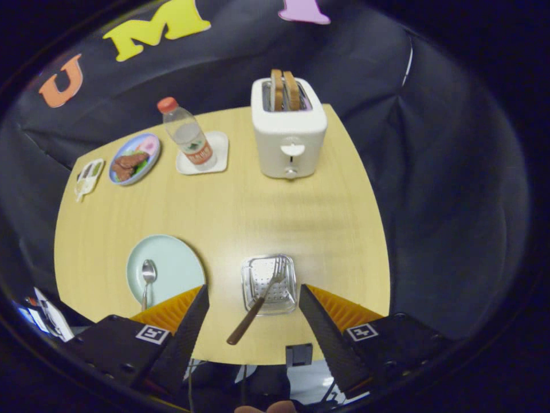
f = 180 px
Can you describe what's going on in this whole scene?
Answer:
A wide, fisheye view looks down on a light wooden table set with a white toaster holding bread, a bottle with a red cap, plates, a spoon and a fork. Two dark gripper fingers with orange parts reach in from the bottom. Behind the table, dark fabric is decorated with big colorful letters.
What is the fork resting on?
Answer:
A clear, square dish
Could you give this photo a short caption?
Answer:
Robot gripper over a breakfast table
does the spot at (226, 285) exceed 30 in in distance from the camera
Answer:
nope
